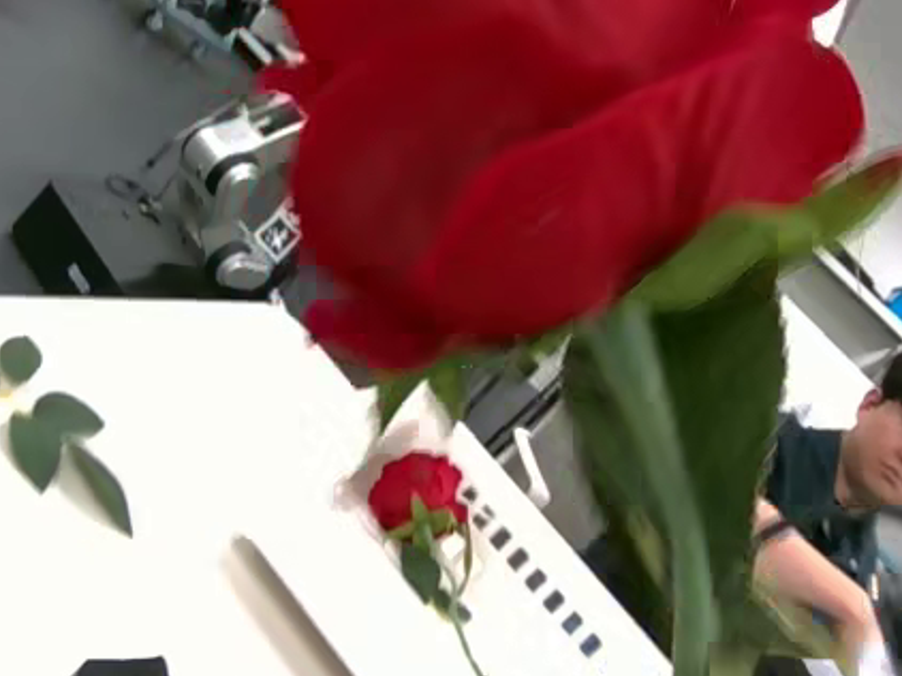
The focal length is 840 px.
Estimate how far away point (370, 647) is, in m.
0.61
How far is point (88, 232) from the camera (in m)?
2.07
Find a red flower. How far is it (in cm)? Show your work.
Location: (394, 495)
Endpoints: (369, 495), (458, 484)
Size in pixels = √((458 − 369)² + (495 − 484)²) = 90 px
Physical size ≈ 8.3 cm
Depth = focal length × physical size ÷ size in pixels = 840 × 8.3 ÷ 90 = 77.5 cm
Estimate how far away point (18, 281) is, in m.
2.04
